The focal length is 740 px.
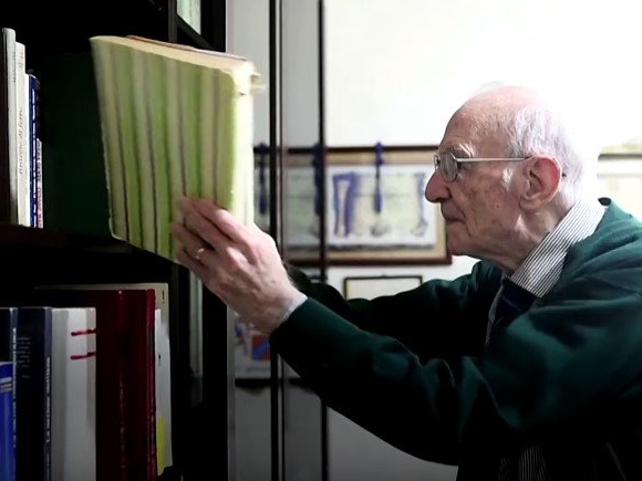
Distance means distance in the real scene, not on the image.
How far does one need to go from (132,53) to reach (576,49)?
5.20ft

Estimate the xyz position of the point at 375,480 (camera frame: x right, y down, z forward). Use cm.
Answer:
(16, 70, 217)

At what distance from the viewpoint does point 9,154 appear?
859 millimetres

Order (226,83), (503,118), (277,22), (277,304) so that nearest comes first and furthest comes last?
1. (226,83)
2. (277,304)
3. (503,118)
4. (277,22)

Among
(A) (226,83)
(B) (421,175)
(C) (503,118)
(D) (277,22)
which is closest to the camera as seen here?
(A) (226,83)

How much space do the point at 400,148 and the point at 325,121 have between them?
0.23m

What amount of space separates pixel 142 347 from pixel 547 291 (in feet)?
2.07

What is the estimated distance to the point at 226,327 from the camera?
5.08 ft

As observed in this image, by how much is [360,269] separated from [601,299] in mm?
1170

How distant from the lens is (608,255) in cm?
107

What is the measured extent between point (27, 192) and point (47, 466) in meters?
0.32

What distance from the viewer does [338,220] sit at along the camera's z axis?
2.16m

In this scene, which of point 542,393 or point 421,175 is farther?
point 421,175

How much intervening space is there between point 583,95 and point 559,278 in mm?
1079

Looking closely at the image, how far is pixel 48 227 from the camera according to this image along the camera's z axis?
3.39 feet

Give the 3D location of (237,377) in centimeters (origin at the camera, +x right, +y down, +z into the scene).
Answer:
(-24, 39, 215)

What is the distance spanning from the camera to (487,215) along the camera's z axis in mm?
1206

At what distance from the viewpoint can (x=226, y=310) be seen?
1521 millimetres

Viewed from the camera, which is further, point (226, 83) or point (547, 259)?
point (547, 259)

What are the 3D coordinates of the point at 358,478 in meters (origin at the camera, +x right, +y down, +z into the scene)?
(0.11, 0.70, 2.18)

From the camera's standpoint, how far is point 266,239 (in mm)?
964

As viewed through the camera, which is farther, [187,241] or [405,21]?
[405,21]

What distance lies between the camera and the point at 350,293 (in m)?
2.15
